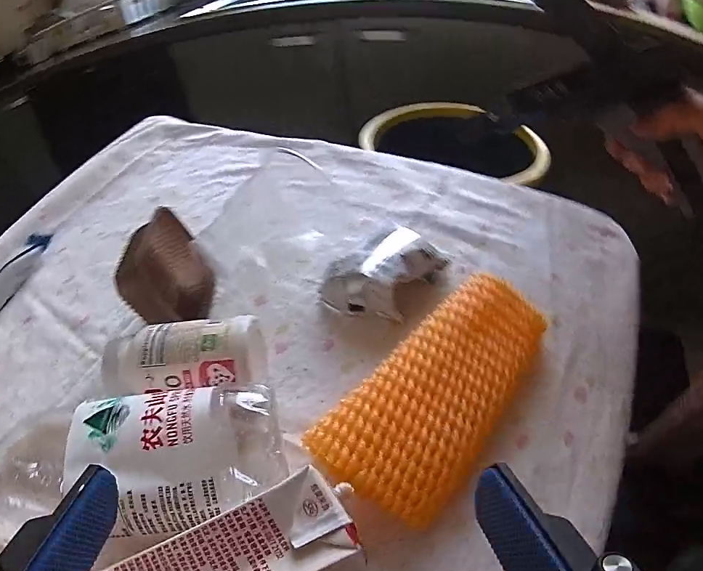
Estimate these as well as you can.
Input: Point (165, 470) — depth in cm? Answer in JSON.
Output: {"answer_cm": 14.4}
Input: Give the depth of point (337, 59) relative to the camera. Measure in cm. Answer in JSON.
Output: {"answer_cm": 83.6}
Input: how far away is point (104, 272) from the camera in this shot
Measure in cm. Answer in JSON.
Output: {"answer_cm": 32.1}
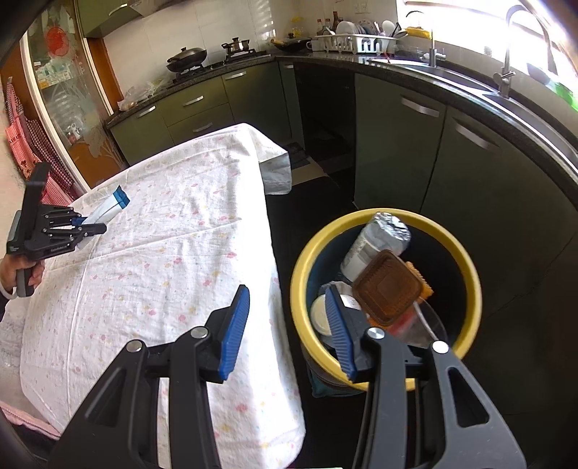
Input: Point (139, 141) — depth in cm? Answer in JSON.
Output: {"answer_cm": 120.3}
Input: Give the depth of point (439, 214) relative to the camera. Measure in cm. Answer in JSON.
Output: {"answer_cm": 53.2}
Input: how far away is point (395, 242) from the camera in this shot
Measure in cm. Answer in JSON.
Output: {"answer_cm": 23.8}
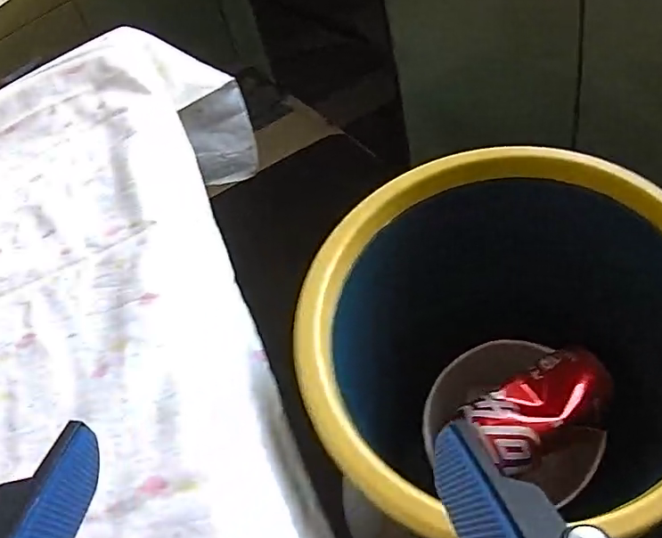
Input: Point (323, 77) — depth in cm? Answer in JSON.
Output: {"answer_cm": 124.1}
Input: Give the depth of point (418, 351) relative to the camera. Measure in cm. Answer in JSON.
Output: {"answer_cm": 37.2}
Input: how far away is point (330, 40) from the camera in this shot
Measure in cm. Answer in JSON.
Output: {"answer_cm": 109.6}
